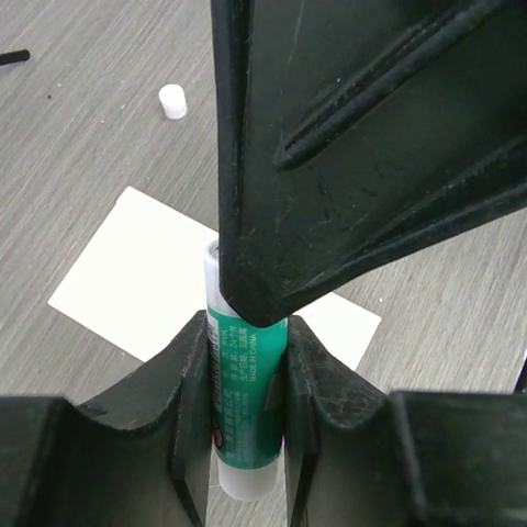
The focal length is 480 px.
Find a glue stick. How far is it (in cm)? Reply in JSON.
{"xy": [246, 346], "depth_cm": 10.5}
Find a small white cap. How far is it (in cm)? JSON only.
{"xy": [171, 98], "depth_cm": 38.4}
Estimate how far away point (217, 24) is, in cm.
6.2
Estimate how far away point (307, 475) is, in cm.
7.5
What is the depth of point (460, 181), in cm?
6.7
